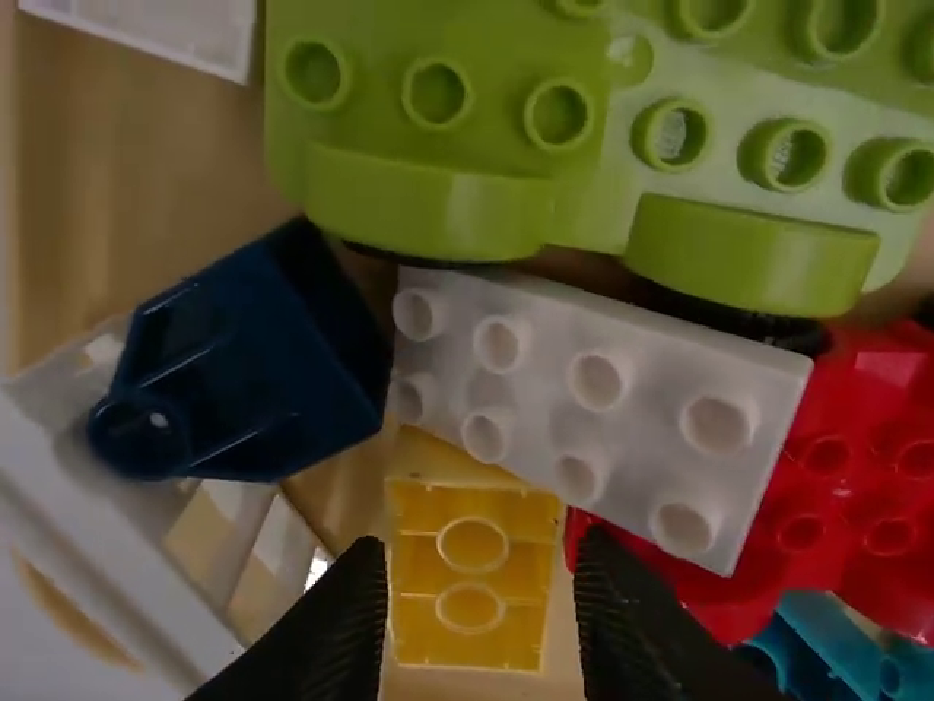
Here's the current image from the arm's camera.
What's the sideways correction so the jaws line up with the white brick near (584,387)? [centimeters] Something like 1.5 centimeters right.
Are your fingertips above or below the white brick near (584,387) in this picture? The fingertips appear below the white brick near (584,387) in the picture.
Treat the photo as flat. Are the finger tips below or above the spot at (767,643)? The finger tips appear above the spot at (767,643) in the photo.
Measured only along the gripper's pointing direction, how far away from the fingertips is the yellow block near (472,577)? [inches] Roughly 0.2 inches.
